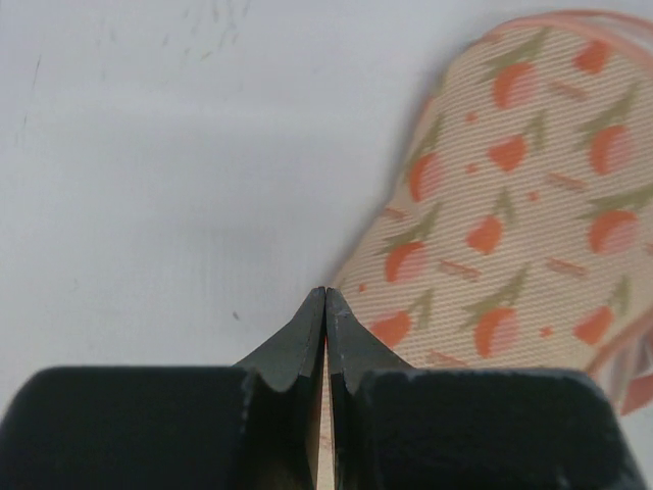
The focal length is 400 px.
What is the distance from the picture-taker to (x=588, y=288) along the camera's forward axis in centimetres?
21.2

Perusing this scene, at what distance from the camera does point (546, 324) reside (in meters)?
0.214

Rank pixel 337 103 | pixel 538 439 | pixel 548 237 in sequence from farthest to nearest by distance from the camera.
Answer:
pixel 337 103 → pixel 548 237 → pixel 538 439

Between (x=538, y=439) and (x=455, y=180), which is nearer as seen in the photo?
(x=538, y=439)

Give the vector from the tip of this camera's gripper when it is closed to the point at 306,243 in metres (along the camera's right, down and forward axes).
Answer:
(-0.013, -0.022, 0.120)

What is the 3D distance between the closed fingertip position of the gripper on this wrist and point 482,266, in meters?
0.109

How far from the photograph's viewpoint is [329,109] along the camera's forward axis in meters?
0.266

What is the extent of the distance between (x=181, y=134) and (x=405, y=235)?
0.164 meters

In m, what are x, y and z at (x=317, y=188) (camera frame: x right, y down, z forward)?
(-0.007, -0.042, 0.268)

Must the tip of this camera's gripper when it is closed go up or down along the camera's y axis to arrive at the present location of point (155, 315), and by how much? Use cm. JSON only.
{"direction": "down", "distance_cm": 2.7}

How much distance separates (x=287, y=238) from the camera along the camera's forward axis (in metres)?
0.269

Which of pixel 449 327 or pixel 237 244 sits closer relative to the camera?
pixel 449 327

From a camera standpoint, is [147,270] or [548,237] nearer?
[548,237]

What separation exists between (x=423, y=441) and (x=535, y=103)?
0.241m

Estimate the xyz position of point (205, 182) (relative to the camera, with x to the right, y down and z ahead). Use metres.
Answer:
(-0.083, -0.046, 0.269)

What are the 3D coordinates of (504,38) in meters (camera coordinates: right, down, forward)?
(0.102, -0.123, 0.229)

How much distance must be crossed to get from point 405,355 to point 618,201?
14.4 centimetres

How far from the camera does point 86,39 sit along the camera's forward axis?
0.266 m

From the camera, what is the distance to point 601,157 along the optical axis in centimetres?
21.8

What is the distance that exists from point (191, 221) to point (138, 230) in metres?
0.037

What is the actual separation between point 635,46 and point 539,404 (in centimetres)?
27.4

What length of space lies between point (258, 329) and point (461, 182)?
16.0cm

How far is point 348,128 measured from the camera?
0.266 m

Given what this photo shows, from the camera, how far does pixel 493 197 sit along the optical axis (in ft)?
0.718

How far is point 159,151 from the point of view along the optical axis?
268mm

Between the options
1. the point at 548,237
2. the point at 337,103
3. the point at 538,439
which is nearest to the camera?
the point at 538,439

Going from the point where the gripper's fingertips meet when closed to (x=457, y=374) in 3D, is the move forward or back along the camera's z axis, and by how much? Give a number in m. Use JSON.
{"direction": "back", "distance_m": 0.116}
